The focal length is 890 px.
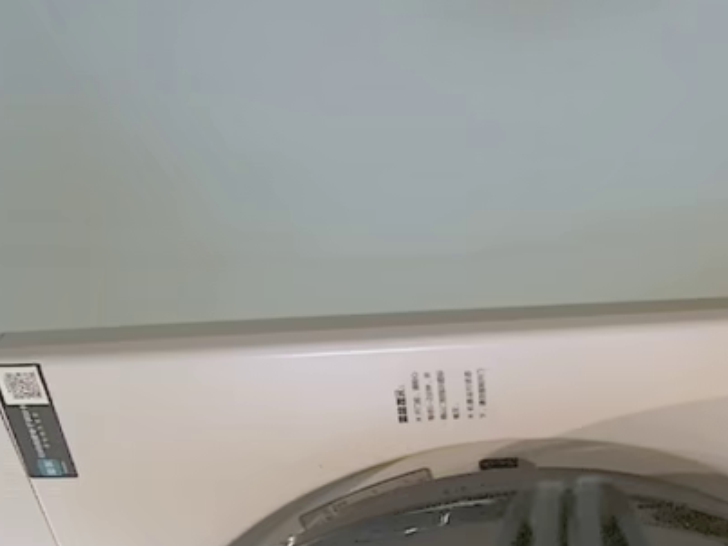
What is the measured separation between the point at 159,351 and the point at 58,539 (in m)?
0.13

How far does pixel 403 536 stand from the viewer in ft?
1.45

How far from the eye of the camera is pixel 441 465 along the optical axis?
1.475 ft

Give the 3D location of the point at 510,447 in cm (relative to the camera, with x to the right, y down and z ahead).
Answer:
(7.2, 8.8, 44.3)

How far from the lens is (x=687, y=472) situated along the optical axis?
0.44 m

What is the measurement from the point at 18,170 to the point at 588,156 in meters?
0.23

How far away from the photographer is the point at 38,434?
45.5cm

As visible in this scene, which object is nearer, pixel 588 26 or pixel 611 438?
pixel 588 26

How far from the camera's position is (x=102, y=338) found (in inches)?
17.21

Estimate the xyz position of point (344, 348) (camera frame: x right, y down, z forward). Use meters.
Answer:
(-0.009, 0.035, 0.422)

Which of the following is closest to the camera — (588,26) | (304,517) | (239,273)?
(588,26)

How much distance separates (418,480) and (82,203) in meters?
0.20

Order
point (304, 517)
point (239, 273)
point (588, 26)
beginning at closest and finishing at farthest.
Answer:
1. point (588, 26)
2. point (239, 273)
3. point (304, 517)

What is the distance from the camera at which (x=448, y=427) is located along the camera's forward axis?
1.439 ft

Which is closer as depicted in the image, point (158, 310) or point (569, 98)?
point (569, 98)

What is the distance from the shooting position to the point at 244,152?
390 millimetres

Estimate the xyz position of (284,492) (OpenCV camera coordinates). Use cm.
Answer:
(-4.1, 11.2, 46.2)

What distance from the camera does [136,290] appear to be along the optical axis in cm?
41.8

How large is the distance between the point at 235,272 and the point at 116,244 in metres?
0.05

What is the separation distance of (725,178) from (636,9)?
0.268ft

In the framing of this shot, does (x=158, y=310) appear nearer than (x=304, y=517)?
Yes

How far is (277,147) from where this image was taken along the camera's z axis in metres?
0.39

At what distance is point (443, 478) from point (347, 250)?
12.6cm
